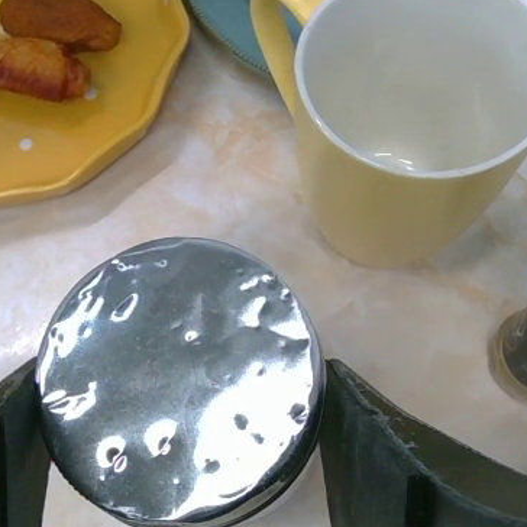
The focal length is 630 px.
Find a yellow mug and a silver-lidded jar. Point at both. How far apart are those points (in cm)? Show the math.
Yellow mug: pixel (420, 73), depth ≈ 23.9 cm
Silver-lidded jar: pixel (181, 364), depth ≈ 12.2 cm
Difference in the image plane ≈ 13.1 cm
Depth difference = 23.9 − 12.2 = 11.7 cm
Straight-line distance = √(difference in the image plane² + depth difference²) = √(13.1² + 11.7²) = 17.6 cm
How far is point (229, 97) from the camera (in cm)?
31.9
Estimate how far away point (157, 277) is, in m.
0.130
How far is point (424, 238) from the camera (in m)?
0.227
